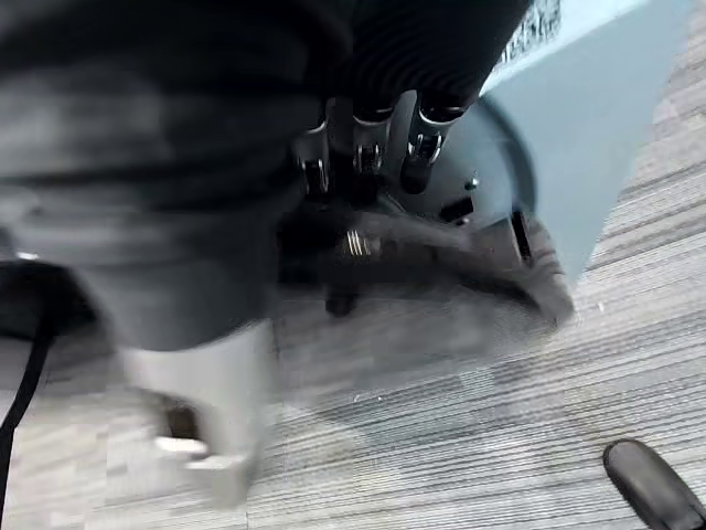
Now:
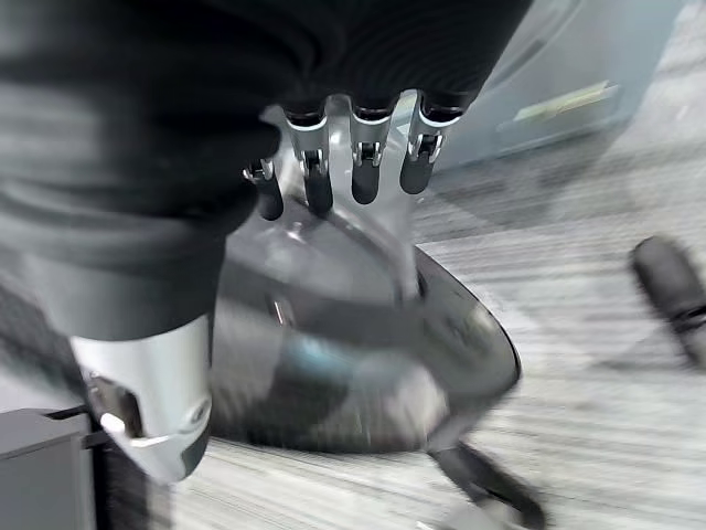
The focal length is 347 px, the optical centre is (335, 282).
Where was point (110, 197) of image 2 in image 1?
on the gripper
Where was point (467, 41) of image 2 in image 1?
on the gripper
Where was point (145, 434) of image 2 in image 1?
on the gripper
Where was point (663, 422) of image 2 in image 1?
out of view
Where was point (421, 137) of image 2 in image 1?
on the gripper
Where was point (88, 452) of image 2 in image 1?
out of view
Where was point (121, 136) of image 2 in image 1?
on the gripper
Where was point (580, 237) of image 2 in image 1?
[544, 449]
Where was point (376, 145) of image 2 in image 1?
on the gripper
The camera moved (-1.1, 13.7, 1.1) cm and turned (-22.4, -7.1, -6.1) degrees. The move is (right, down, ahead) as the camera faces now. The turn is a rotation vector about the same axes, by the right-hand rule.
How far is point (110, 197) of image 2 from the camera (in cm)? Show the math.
Match in image 1: it moves with the camera, so can't triangulate
Estimated depth ≈ 4.3 cm
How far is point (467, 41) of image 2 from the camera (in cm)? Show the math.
Match in image 1: it moves with the camera, so can't triangulate
Estimated depth ≈ 6.1 cm
